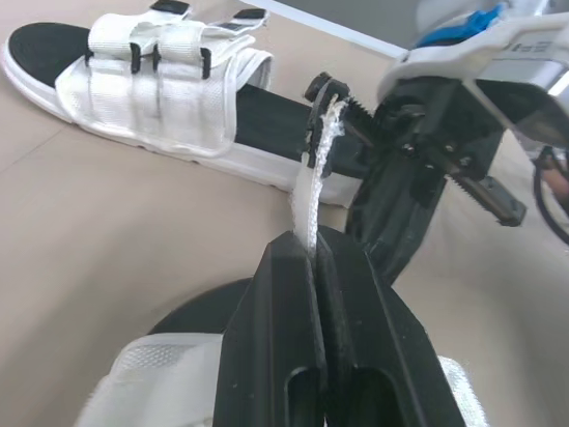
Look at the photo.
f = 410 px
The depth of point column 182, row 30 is 21.8 centimeters.
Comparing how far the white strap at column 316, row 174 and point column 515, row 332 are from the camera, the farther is point column 515, row 332.
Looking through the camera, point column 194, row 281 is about 18.4 centimeters away.
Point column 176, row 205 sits 22.0 centimeters from the camera.
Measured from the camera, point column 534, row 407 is 20.2 centimeters away.
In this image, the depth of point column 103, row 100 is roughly 22.5 centimeters.
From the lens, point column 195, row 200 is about 22.8 centimeters away.
